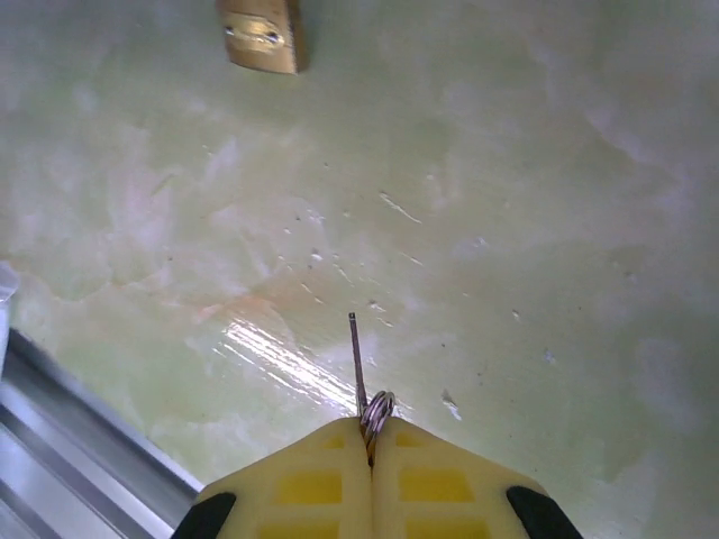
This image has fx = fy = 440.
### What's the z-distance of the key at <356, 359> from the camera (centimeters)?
Somewhere near 14.4 centimeters.

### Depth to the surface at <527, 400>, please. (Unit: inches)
5.0 inches.

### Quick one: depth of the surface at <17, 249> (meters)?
Roughly 0.200 meters from the viewpoint.

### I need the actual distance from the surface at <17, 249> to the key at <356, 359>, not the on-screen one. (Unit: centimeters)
Best guess: 17.2 centimeters.

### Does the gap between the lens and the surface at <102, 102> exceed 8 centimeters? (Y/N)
Y.

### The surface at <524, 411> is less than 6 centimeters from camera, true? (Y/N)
N.

